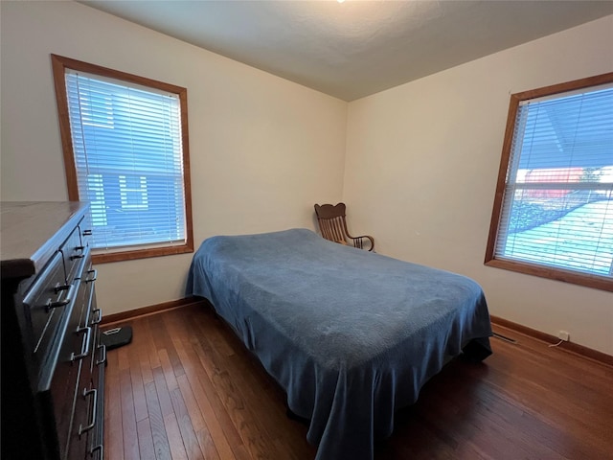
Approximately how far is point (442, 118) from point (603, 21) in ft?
3.72

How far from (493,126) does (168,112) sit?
9.70ft

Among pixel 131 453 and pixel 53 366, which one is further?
pixel 131 453

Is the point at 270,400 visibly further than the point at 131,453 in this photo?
Yes

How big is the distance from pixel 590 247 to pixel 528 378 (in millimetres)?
1135

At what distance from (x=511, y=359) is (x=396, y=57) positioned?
107 inches

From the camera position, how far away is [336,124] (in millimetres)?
3506

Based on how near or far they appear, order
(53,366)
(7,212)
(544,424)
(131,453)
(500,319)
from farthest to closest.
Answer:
(500,319) > (544,424) > (131,453) > (7,212) > (53,366)

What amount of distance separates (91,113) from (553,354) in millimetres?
4031

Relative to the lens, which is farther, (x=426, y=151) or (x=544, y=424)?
(x=426, y=151)

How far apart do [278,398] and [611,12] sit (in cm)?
331

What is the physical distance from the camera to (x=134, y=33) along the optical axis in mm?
2010

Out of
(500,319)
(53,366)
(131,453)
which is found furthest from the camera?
(500,319)

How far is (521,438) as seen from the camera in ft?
4.27

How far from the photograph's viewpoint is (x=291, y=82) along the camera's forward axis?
117 inches

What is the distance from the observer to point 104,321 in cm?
215

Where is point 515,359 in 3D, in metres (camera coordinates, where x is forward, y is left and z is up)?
(1.91, -1.58, -0.98)

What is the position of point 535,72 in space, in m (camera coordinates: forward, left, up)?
(2.07, -1.87, 1.29)

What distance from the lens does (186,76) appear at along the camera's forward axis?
89.9 inches

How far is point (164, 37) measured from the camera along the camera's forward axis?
2.14 m

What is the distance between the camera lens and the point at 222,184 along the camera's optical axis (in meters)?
2.62

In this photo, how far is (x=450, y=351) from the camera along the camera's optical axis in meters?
1.50

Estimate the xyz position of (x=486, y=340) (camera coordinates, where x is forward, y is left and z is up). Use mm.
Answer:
(1818, -1288, -793)
